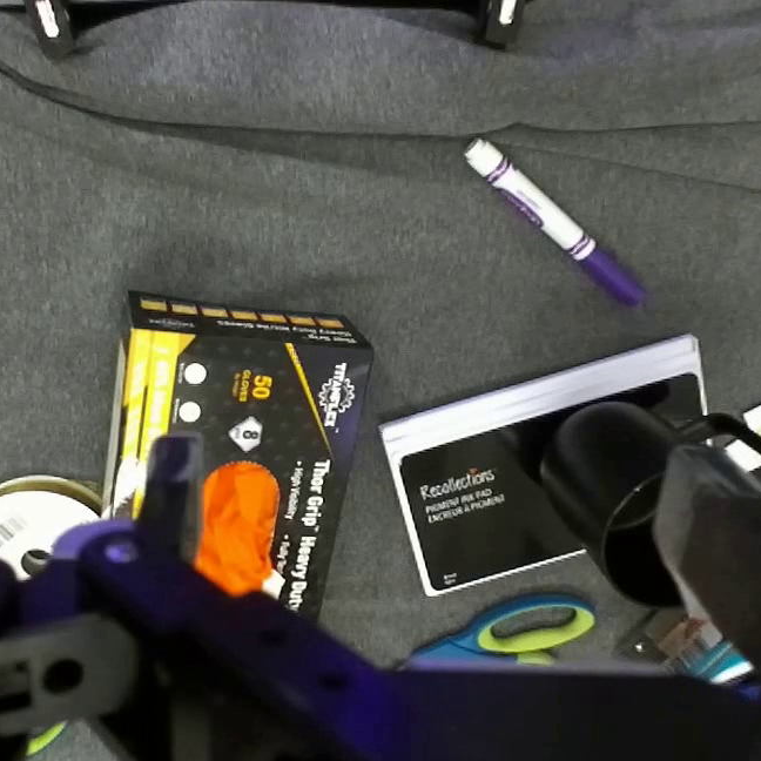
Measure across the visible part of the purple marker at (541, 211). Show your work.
True size ≈ 13.9 cm
Endpoints: (470, 144), (639, 303)
Size in the image = √((639 - 470)² + (303 - 144)²) = 232 px
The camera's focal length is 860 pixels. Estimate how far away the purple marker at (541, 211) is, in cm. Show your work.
Distance from the camera = focal length × true size / size in the image = 860 × 13.9 / 232 = 51.5 cm
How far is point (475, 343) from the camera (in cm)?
52.4
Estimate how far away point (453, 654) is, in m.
0.592
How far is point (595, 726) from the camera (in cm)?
8.7
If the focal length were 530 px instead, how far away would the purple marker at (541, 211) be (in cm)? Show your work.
Distance from the camera = focal length × true size / size in the image = 530 × 13.9 / 232 = 31.8 cm
